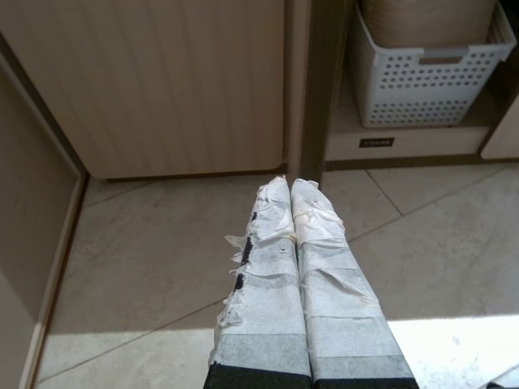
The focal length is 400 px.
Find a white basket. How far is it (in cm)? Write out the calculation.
Pixel: (412, 93)
Endpoints: (350, 68), (496, 63)
Span in pixels = sqrt((496 - 350)**2 + (68 - 63)**2) = 146 px
Real span ~ 27.8 cm
Depth = focal length * real span / span in pixels = 400 * 27.8 / 146 = 76.2 cm
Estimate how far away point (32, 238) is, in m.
0.722
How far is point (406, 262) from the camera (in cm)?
79.6
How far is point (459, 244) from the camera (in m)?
0.812
